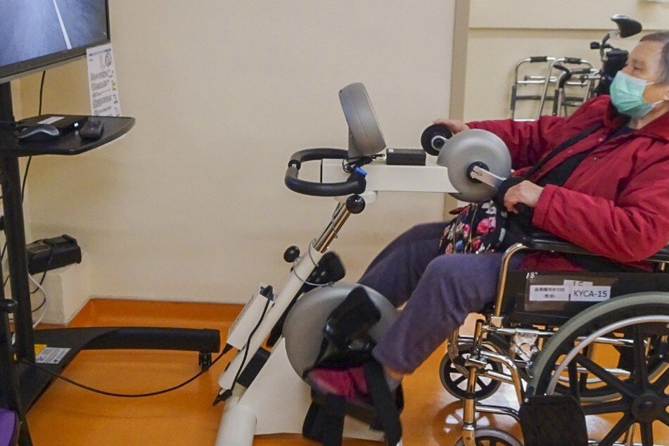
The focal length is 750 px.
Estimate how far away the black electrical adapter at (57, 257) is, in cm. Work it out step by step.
Endpoints: (27, 260), (81, 248)
Actual size ≈ 18.2 cm
Apparent size = √((81 - 27)² + (260 - 248)²) = 55 px
Distance from the camera = focal length · actual size / apparent size = 750 · 18.2 / 55 = 248.2 cm
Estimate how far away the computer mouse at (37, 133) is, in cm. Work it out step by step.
Endpoints: (18, 133), (60, 131)
Actual size ≈ 9.3 cm
Apparent size = √((60 - 18)² + (133 - 131)²) = 42 px
Distance from the camera = focal length · actual size / apparent size = 750 · 9.3 / 42 = 166.1 cm
